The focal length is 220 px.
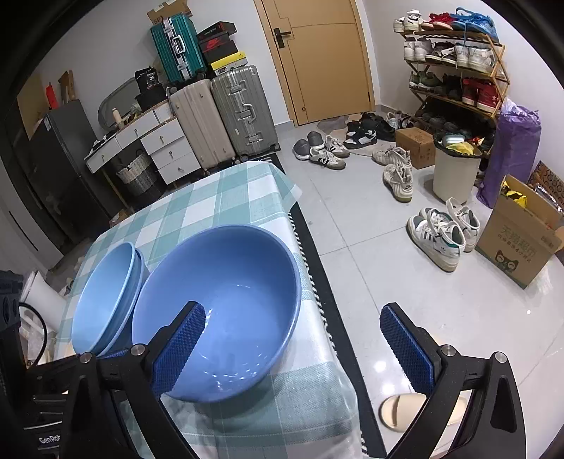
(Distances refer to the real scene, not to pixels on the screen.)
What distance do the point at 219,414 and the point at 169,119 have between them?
5.539 feet

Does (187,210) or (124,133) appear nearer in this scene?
(187,210)

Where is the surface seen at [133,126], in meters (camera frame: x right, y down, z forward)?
(-1.166, -0.859, 1.079)

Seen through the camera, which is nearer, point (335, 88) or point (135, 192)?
point (135, 192)

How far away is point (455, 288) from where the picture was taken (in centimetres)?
57.4

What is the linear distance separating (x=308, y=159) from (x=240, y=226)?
50.21 inches

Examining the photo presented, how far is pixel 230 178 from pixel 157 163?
1.366 meters

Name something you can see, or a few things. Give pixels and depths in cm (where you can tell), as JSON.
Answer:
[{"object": "slipper", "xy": [402, 410], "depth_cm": 38.3}, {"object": "single blue bowl", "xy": [226, 307], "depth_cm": 22.5}, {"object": "cardboard box", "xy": [518, 240]}]

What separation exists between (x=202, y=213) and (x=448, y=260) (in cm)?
74.4

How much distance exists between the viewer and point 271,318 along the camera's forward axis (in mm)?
208

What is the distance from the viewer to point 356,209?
938 mm

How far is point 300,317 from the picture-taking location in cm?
21.6

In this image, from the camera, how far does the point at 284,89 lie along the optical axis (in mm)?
1589

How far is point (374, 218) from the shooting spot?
2.887 feet

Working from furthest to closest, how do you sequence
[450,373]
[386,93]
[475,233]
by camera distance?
[386,93], [475,233], [450,373]

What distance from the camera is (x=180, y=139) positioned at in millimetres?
1299

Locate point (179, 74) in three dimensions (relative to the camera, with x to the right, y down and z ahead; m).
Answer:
(-0.773, -1.163, 0.979)

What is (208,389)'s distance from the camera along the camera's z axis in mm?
141
